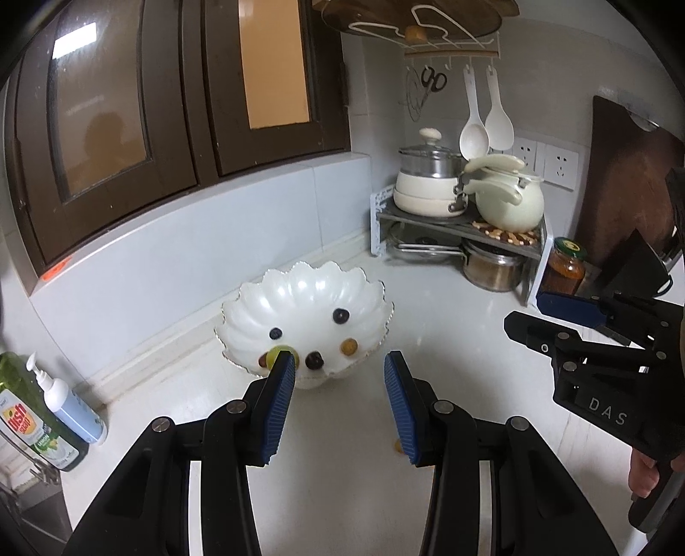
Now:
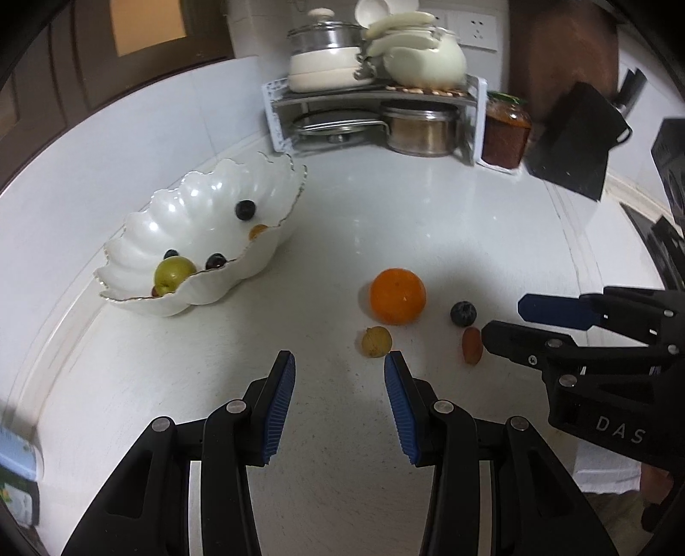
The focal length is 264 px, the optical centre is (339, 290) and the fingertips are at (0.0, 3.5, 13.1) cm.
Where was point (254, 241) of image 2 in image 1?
[346, 358]
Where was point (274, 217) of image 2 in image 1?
[363, 333]
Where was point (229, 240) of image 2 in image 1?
[325, 338]
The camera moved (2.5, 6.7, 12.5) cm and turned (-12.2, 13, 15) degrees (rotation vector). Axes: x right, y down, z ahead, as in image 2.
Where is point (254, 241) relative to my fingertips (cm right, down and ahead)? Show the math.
Same point in image 1: (346, 358)
Lens distortion: too large to triangulate
Estimated depth ≈ 19.2 cm
Right of the camera ≈ -6.5 cm
Down from the camera ≈ -3.7 cm
Offset = (right, down, depth) - fingertips = (-6.5, -3.7, 19.2) - (0.0, 3.5, 13.1) = (-6.5, -7.2, 6.1) cm
Between the fingers? no
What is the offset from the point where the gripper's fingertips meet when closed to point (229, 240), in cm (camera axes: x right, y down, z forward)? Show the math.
Same point in image 1: (325, 338)
Lens distortion: too large to triangulate
Estimated depth ≈ 30.7 cm
Right of the camera ≈ -13.8 cm
Down from the camera ≈ -6.3 cm
Offset = (right, down, depth) - fingertips = (-13.8, -6.3, 30.7) - (0.0, 3.5, 13.1) = (-13.8, -9.8, 17.6) cm
Between the fingers? no
